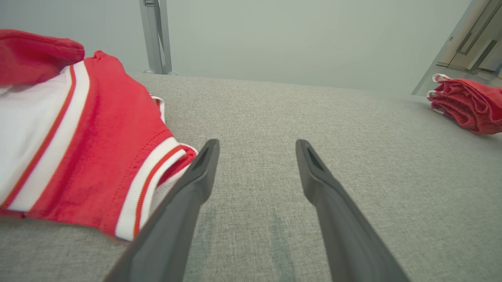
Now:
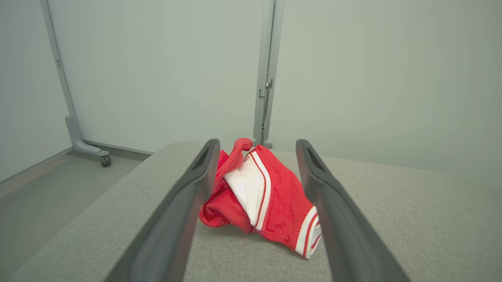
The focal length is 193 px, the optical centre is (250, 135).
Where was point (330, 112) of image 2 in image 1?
[245, 28]
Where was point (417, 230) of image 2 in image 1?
[339, 156]
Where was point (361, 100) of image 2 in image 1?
[281, 10]
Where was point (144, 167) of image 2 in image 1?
out of view
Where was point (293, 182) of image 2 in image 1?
[136, 102]
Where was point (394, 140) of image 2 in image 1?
[316, 63]
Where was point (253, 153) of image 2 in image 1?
[77, 64]
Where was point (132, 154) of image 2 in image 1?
out of view
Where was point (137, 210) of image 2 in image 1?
out of view
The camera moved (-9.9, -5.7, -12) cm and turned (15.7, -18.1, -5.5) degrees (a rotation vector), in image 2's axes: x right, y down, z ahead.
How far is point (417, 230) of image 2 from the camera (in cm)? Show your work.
In image 1: (339, 156)
Lens distortion: too large to triangulate
Depth by eye ≈ 26.3 cm
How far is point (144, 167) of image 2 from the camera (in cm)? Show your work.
In image 1: out of view, so can't triangulate
Depth by eye ≈ 39.2 cm
